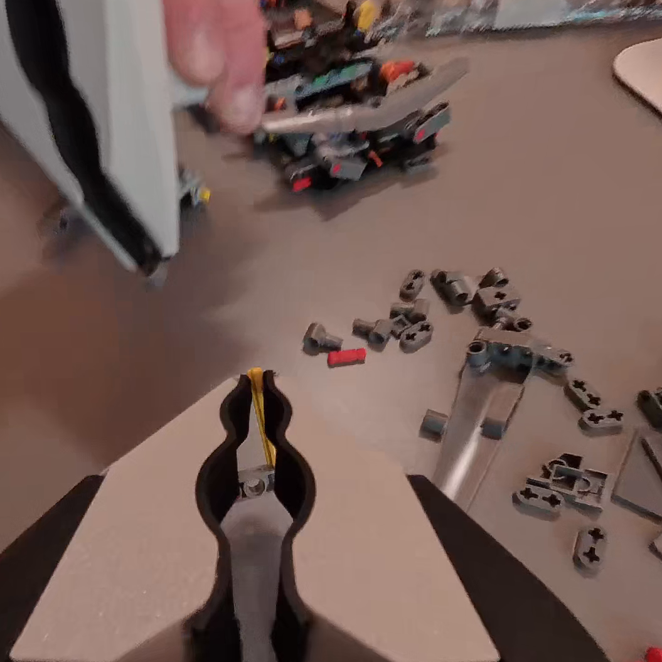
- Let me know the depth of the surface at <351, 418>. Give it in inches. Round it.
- Around 8in
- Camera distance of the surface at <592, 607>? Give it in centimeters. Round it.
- Around 16cm
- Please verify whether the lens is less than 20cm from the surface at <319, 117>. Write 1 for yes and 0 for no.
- 0
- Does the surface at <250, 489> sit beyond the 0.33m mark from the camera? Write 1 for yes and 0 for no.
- 0
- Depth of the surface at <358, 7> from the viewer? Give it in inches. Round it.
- Around 12in
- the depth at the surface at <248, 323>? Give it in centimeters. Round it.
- Around 23cm
